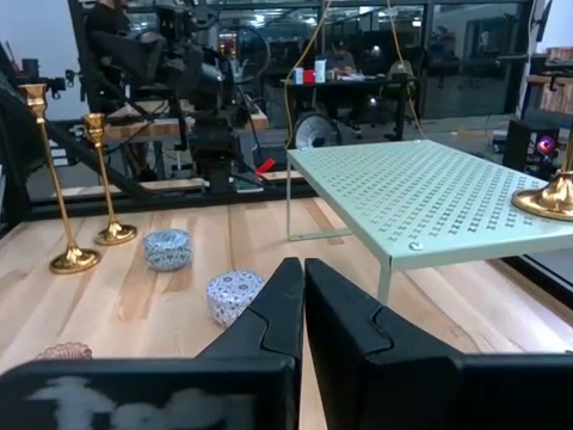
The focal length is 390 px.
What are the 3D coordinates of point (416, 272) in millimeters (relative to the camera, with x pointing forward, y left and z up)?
(498, -163, -73)

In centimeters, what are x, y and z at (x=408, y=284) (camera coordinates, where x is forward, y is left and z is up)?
(47.5, -14.7, -8.4)

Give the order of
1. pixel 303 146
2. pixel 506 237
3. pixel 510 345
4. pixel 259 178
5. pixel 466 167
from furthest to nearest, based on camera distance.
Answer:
pixel 303 146, pixel 259 178, pixel 466 167, pixel 510 345, pixel 506 237

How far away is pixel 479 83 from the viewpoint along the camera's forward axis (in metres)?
4.605

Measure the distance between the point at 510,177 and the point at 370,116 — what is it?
14.639 feet

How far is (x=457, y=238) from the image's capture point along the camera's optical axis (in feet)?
0.924

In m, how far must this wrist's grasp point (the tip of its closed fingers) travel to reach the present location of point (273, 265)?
0.419

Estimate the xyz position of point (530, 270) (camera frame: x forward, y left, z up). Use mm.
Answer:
(477, -295, -67)

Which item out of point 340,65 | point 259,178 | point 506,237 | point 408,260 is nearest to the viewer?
point 408,260

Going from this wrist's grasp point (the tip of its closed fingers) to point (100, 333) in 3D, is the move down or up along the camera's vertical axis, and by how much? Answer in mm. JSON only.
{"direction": "down", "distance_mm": 106}

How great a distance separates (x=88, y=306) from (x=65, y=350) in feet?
0.253

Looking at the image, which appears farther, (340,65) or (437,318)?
(340,65)

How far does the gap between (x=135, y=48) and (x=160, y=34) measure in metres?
0.050

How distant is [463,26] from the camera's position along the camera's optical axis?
439.2 centimetres

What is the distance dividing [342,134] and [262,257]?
11.527ft

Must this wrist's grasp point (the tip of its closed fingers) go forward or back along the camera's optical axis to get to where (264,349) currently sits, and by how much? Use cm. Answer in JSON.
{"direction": "back", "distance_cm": 4.9}

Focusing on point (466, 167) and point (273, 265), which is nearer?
point (466, 167)

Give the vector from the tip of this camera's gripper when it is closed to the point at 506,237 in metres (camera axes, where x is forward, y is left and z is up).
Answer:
(0.174, -0.151, 0.002)

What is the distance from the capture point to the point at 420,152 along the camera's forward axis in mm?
525

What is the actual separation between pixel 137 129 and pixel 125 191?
1026 mm

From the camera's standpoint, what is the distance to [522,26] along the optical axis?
3.934 m

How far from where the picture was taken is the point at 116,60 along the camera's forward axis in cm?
49.3

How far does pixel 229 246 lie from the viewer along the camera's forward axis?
22.71 inches

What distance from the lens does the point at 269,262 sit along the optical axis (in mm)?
532

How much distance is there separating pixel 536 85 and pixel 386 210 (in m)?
4.065

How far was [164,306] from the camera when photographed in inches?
17.41

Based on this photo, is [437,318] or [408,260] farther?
[437,318]
